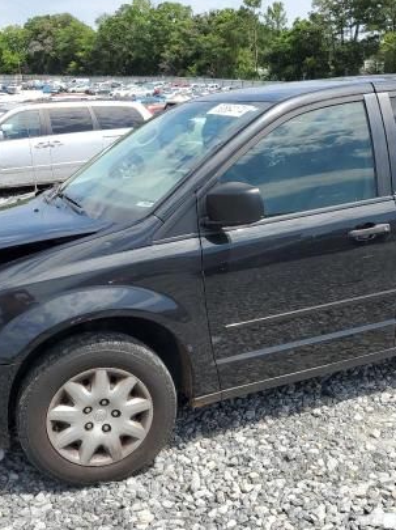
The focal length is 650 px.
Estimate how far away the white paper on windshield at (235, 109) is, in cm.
371.3
